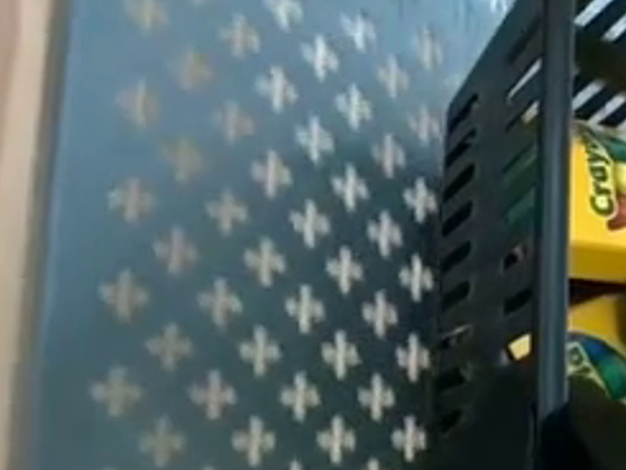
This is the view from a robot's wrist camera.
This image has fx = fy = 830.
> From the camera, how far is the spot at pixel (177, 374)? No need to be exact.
About 15 cm.
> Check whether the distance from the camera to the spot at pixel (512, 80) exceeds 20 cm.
No.
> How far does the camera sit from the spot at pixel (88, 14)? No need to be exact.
About 15 cm.
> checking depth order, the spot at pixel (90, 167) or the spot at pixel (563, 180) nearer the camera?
The spot at pixel (563, 180).
